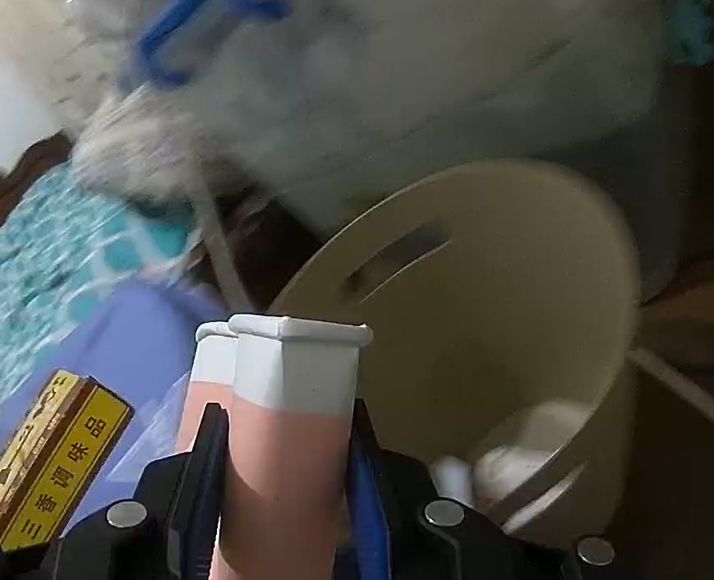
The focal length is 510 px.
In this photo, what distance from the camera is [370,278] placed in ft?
1.04

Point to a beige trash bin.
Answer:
(489, 299)

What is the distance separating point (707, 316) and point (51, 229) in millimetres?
2036

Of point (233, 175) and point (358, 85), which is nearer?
point (358, 85)

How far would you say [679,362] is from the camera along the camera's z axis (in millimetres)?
342

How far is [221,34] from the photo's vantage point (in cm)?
29.8

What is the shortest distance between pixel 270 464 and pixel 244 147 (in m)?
0.39

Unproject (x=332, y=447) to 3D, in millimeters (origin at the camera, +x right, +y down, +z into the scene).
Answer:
(-5, 34, 105)

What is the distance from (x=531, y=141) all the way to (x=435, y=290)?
110 mm

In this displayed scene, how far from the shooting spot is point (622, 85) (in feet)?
0.81

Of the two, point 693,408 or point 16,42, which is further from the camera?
point 16,42

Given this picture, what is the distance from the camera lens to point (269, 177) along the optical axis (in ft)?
1.57

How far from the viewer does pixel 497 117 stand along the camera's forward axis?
0.28 metres

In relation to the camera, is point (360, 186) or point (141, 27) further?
point (360, 186)

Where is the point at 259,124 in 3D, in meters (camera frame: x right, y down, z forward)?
(-0.078, -0.138, 0.400)

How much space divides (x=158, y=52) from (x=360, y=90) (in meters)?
0.15

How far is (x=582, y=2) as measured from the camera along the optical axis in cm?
20.9

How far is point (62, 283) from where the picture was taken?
42.42 inches
